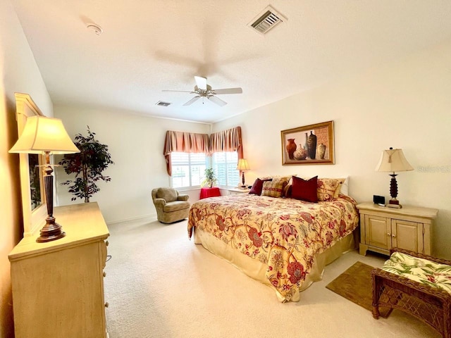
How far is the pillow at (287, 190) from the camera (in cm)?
348.5
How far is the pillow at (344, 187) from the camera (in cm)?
318.2
